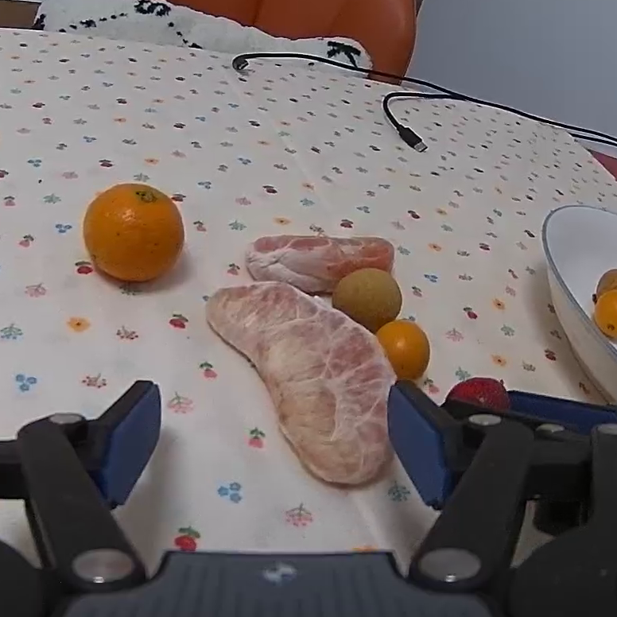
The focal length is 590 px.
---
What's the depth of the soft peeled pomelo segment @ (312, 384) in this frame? Around 19.0 cm.
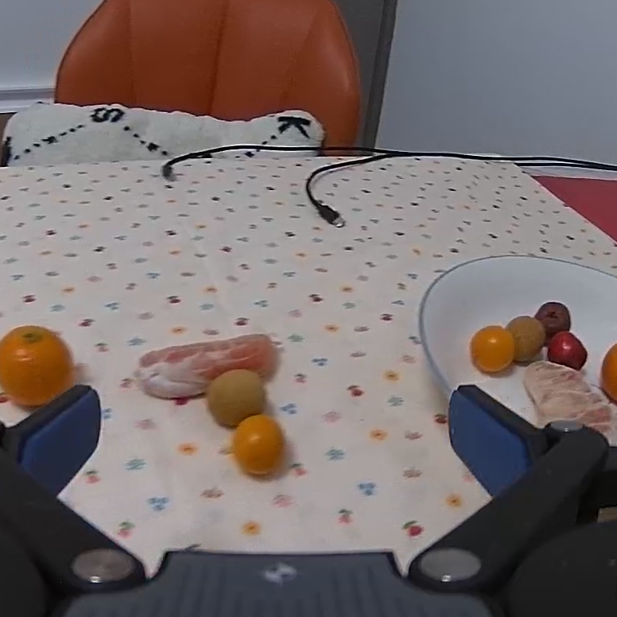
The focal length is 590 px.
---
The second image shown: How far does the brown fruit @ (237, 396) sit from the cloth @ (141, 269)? Around 14.8 cm.
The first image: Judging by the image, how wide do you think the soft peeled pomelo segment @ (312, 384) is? Around 4.2 cm.
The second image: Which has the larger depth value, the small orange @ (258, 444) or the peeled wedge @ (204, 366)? The peeled wedge.
